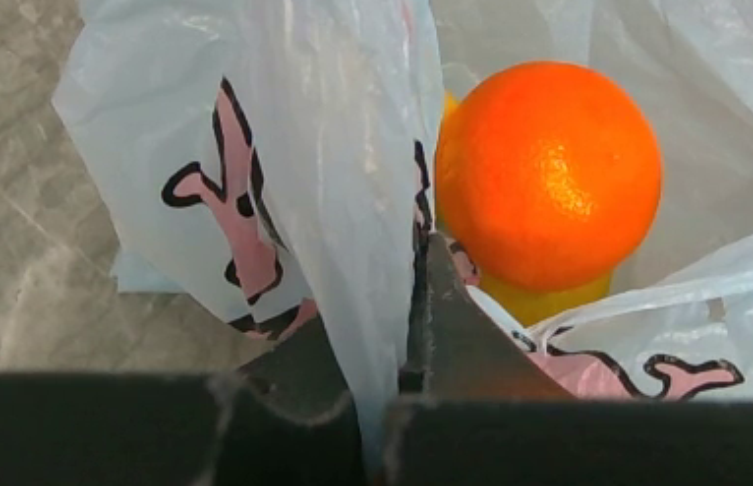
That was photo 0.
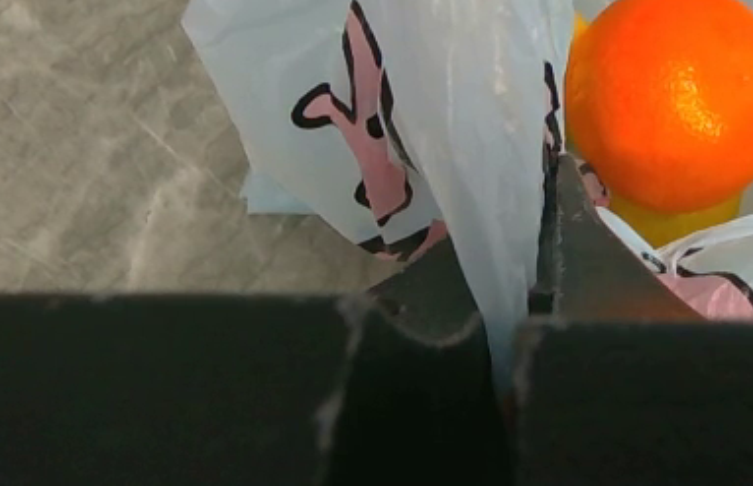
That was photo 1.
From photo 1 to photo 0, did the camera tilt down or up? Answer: up
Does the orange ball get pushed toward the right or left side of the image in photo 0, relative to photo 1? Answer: left
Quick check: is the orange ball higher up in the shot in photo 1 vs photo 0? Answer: yes
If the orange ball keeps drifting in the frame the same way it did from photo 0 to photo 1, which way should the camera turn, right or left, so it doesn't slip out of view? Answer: right
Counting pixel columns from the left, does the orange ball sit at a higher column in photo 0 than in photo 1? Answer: no
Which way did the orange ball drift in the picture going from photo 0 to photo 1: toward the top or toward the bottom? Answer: toward the top
